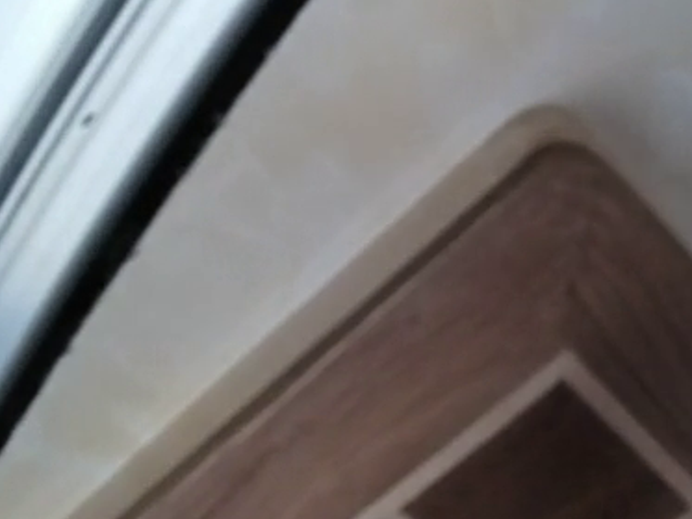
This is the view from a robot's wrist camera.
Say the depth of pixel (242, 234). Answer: 145 mm
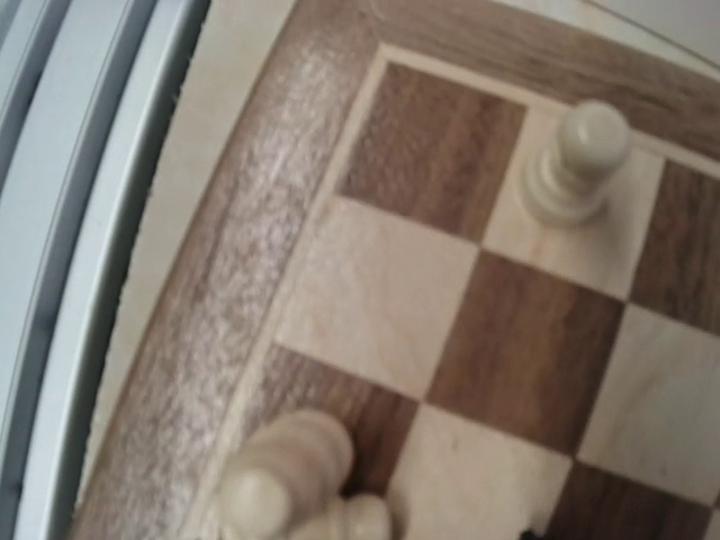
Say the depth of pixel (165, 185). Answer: 140 mm
